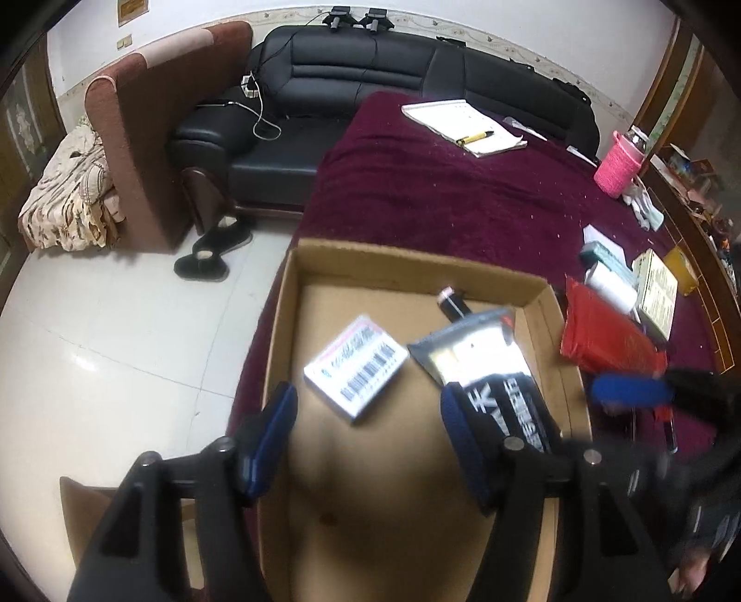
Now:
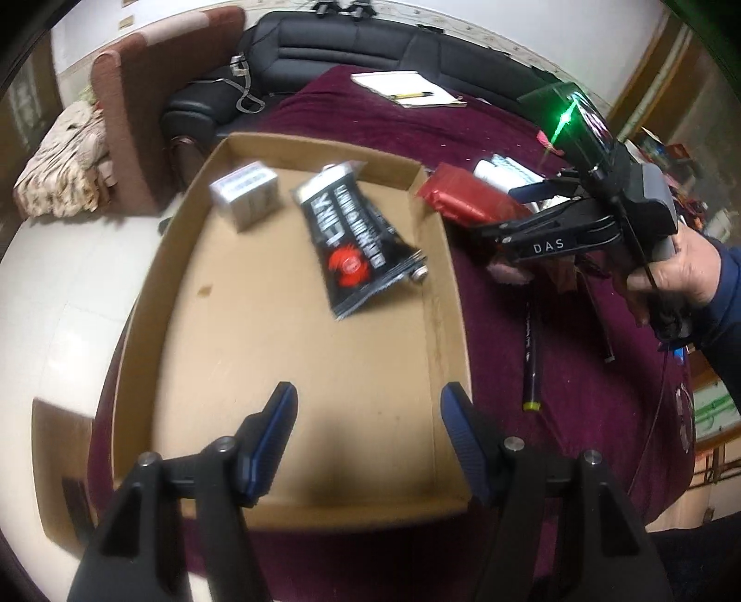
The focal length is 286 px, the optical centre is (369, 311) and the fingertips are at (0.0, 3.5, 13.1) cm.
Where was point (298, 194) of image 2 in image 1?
[433, 362]
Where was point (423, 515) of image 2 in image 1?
out of view
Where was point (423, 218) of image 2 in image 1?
[556, 363]
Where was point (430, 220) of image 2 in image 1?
[567, 371]
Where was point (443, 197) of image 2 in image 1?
[588, 350]
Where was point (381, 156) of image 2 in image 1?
[509, 277]
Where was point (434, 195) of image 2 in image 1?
[580, 348]
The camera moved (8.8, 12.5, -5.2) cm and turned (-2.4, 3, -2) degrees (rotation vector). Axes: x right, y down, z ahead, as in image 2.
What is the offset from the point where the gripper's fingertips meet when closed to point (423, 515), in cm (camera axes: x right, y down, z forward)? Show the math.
In image 1: out of view, so can't triangulate
Depth by eye ~ 12.6 cm
Right of the camera ~ 3.0 cm
Down from the camera ~ 11.2 cm
Offset = (right, down, depth) - fingertips = (3.0, 11.2, 12.6) - (0.0, 3.5, 13.1) = (3.0, 7.7, -0.5) cm
Between the fingers? no
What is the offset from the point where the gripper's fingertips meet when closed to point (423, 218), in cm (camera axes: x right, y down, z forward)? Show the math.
In image 1: (556, 363)
Lens distortion: too large to triangulate
Depth by eye ~ 25.4 cm
Right of the camera ~ 5.1 cm
Down from the camera ~ -8.7 cm
Offset = (right, down, depth) - fingertips = (5.1, -8.7, 25.4) - (0.0, 3.5, 13.1) = (5.1, -12.2, 12.3) cm
Between the fingers? no
